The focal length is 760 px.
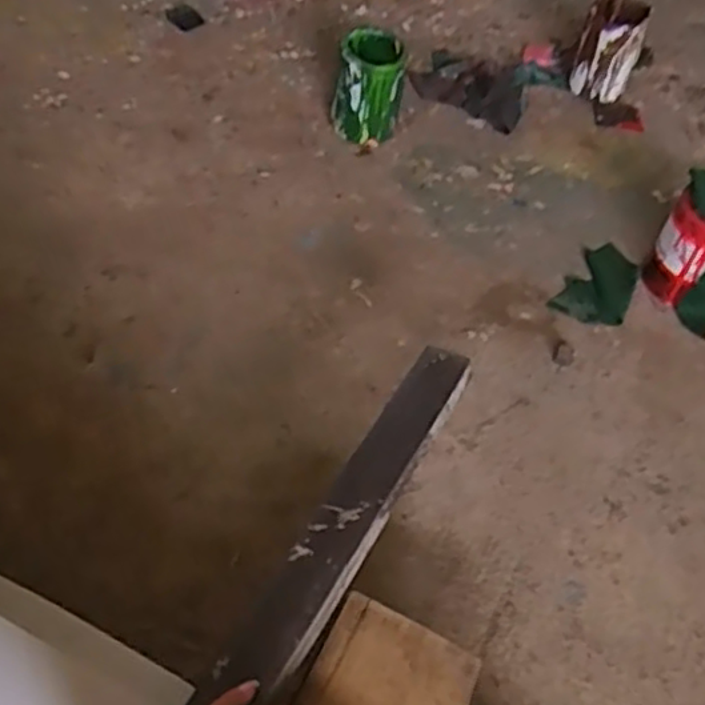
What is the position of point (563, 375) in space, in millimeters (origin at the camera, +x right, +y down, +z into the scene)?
(252, 27, 905)

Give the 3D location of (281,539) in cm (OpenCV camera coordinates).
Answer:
(-7.0, 18.6, 74.9)

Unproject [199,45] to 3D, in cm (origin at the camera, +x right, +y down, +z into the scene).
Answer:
(-24.4, -48.8, 120.5)

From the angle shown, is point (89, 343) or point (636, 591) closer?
point (636, 591)

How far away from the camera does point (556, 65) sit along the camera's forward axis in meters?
1.238

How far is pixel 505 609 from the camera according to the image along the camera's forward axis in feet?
2.410

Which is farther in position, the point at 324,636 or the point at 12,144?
the point at 12,144

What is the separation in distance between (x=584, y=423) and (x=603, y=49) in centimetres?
60.9

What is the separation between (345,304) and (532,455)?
11.40 inches

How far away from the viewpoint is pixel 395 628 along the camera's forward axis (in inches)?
23.98

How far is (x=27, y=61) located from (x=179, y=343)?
562mm

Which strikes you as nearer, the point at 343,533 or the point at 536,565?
the point at 343,533

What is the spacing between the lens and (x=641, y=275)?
1001 mm

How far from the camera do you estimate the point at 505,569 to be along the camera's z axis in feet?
2.495

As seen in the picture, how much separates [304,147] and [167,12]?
0.355 metres

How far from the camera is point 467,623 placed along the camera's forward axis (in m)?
0.724

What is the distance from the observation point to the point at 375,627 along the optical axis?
61.0 cm

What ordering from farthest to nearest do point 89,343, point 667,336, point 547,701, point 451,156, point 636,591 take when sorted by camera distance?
point 451,156
point 667,336
point 89,343
point 636,591
point 547,701

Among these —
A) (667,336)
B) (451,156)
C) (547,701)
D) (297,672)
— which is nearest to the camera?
(297,672)

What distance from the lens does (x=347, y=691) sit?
580 millimetres

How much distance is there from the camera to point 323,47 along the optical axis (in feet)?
4.138

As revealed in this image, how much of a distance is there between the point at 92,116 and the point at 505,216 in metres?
0.606

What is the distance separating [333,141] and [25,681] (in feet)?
2.671
